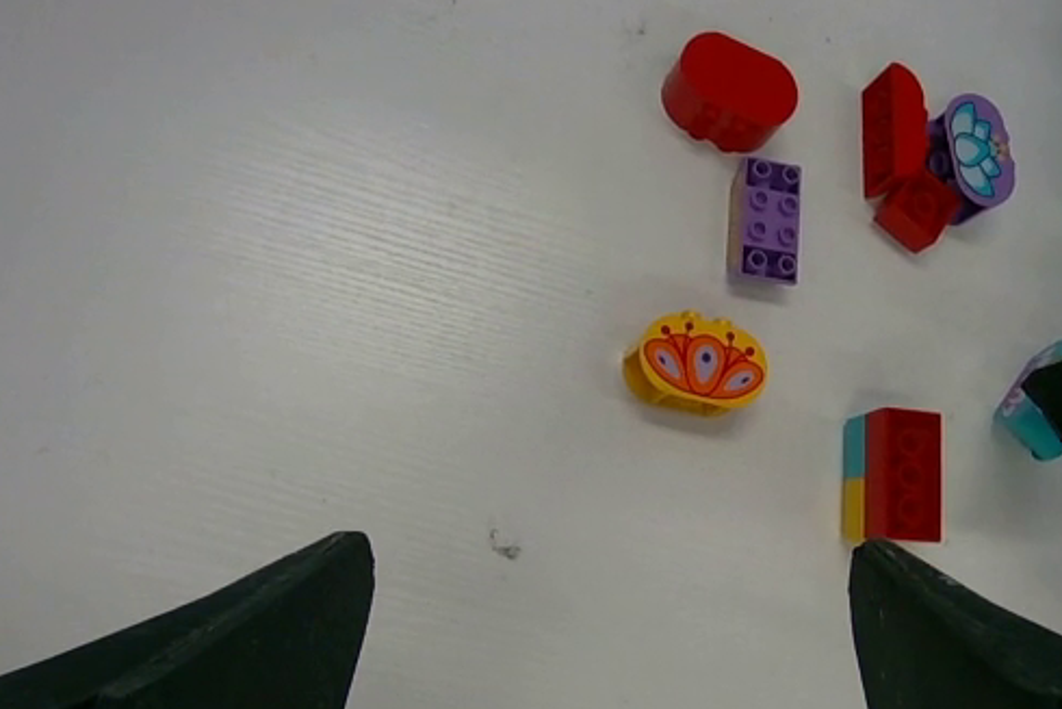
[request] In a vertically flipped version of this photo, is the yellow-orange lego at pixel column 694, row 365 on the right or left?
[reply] Right.
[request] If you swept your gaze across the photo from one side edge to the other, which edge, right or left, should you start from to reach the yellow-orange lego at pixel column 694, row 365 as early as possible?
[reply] Right.
